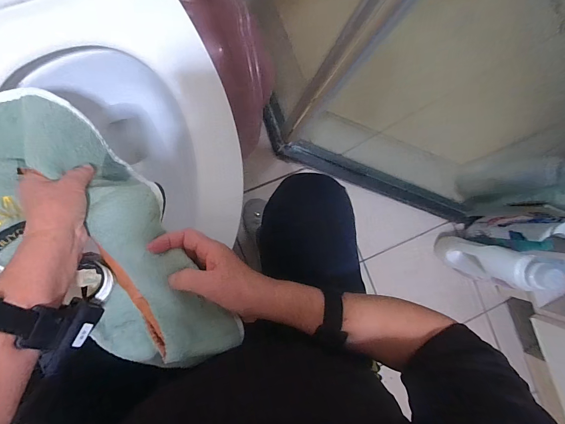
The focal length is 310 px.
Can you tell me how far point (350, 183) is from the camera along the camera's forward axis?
2.760 feet

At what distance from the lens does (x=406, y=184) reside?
0.81m

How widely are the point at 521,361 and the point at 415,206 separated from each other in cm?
54.3

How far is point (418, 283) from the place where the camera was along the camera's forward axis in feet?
2.97

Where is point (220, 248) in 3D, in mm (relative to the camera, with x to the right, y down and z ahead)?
(-67, 39, 335)

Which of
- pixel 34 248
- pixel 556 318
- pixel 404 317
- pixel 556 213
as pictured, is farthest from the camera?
pixel 556 318

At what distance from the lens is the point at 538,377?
0.85m

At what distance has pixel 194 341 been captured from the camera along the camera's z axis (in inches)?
12.97

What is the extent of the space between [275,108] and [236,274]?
55.4 centimetres

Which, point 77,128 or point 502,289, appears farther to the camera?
point 502,289

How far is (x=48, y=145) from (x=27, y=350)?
0.684 feet

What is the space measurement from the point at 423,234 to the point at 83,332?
32.28 inches

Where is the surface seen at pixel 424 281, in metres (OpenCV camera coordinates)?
(0.407, 0.199, 0.902)

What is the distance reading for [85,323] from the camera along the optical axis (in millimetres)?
315

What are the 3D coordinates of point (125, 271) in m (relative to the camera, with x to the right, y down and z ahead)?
(-0.175, 0.066, 0.346)

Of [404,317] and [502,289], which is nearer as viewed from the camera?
[404,317]

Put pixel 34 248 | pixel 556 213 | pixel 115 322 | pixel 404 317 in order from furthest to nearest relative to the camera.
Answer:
pixel 556 213
pixel 115 322
pixel 404 317
pixel 34 248

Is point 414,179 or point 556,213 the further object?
point 414,179

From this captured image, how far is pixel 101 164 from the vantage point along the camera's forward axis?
0.40 meters

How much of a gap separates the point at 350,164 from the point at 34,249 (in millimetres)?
670

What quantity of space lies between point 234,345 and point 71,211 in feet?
0.72

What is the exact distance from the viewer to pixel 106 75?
0.55 m

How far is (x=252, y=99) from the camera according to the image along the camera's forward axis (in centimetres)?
53.2
